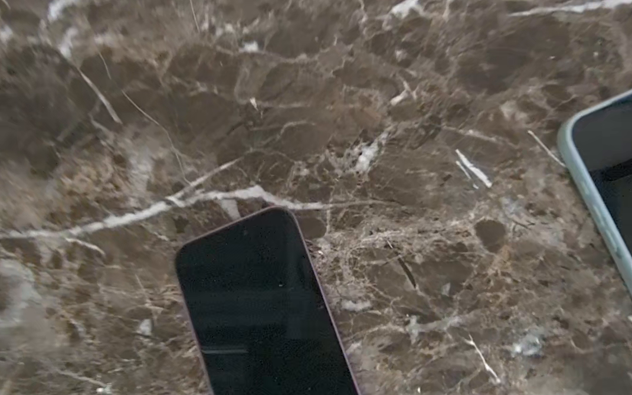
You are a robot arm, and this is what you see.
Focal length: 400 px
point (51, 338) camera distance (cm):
20.9
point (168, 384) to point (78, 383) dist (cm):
5.0
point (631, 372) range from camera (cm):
20.5
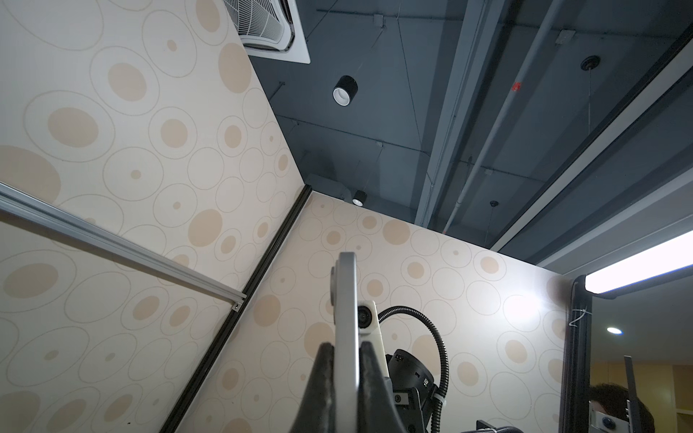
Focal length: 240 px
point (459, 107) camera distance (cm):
212.6
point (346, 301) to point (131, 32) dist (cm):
59.4
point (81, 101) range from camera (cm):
39.1
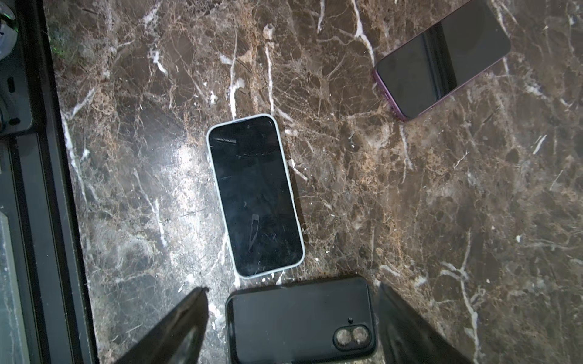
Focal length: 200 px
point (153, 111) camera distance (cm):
21.7
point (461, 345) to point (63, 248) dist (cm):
42.6
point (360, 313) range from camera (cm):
21.0
